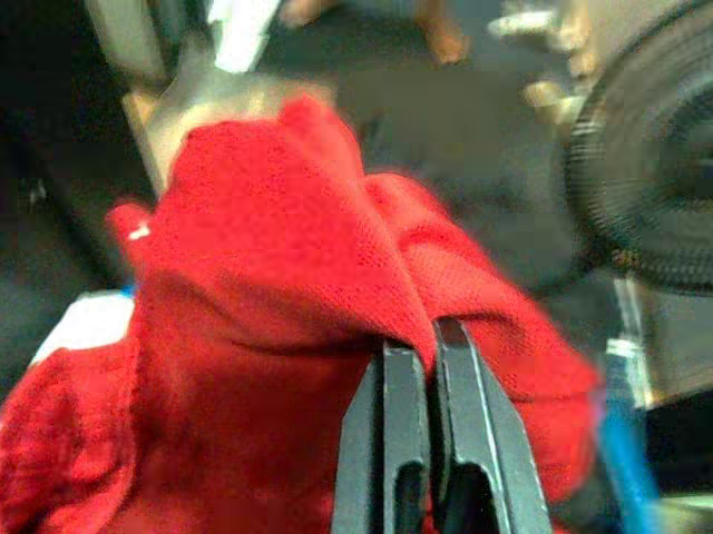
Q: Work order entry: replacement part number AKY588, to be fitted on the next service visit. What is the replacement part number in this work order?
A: AKY588
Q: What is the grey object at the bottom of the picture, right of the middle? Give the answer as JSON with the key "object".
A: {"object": "gripper"}
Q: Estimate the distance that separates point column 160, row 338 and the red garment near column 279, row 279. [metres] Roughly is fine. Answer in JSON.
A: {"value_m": 0.07}
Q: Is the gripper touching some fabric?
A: Yes, it is.
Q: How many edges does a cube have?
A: A cube has 12 edges.
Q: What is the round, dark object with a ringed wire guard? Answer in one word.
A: Fan
